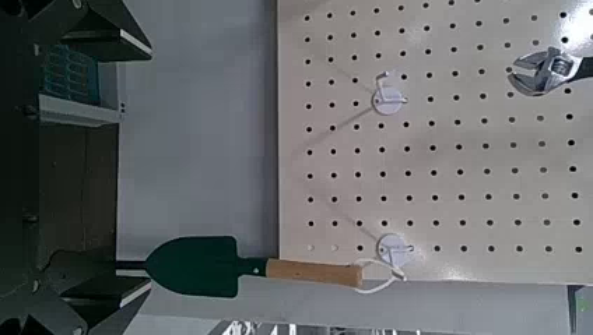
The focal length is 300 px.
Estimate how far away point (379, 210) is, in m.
0.357
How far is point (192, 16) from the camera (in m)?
0.449
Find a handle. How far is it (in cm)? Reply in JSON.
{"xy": [343, 275], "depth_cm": 26.9}
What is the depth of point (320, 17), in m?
0.383
